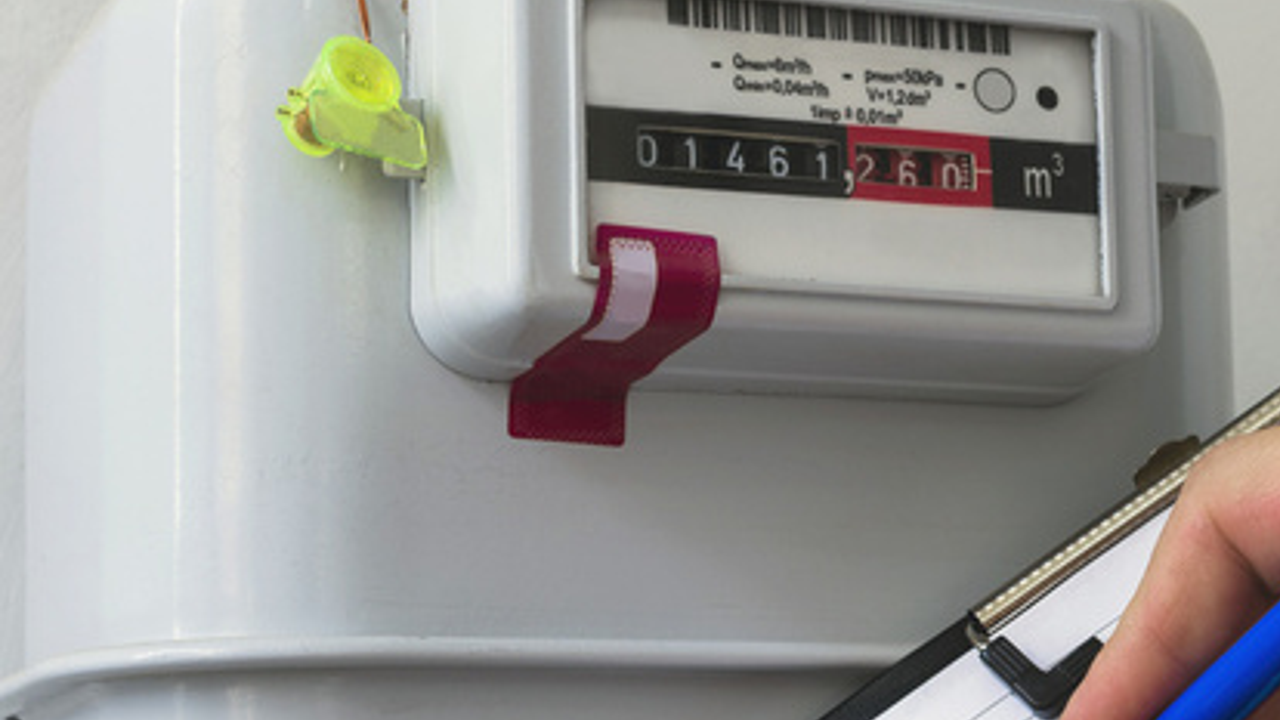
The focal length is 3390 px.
Q1. The black clipboard seen at (1074, 551) from the clipboard clip seen at (1164, 489), distance?
A1. 2.0 cm

Q2. Range to the black clipboard seen at (1074, 551)?
A2. 62.3 cm

